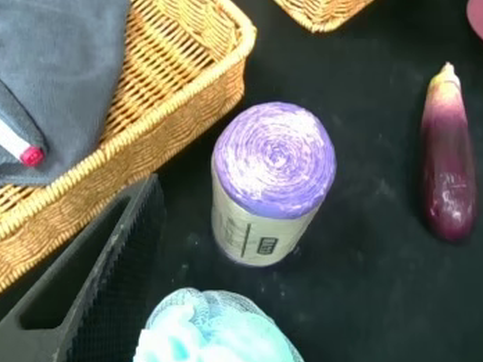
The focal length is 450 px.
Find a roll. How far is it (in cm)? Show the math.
Location: (275, 151)
Endpoints: (213, 184), (331, 184)
Size in pixels = 331 - 213 = 118 px
True size ≈ 6.0 cm
Depth = focal length · true size / size in pixels = 450 · 6.0 / 118 = 22.9 cm
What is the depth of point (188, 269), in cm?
30.8
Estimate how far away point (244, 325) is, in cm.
23.2
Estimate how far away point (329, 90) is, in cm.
38.3
